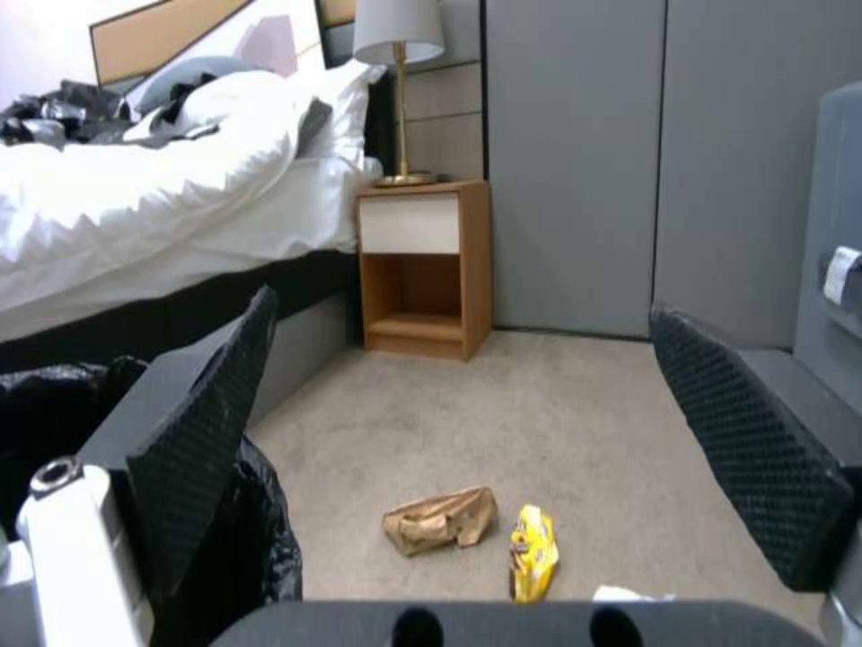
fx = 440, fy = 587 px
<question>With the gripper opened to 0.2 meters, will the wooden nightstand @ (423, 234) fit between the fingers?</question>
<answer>no</answer>
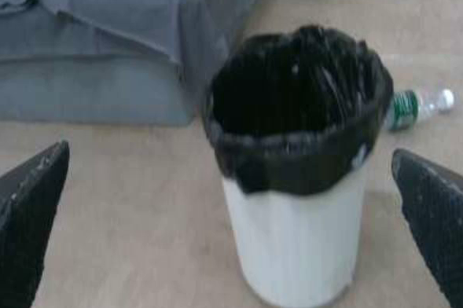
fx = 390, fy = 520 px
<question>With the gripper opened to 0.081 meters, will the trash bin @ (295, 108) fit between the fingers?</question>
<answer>no</answer>
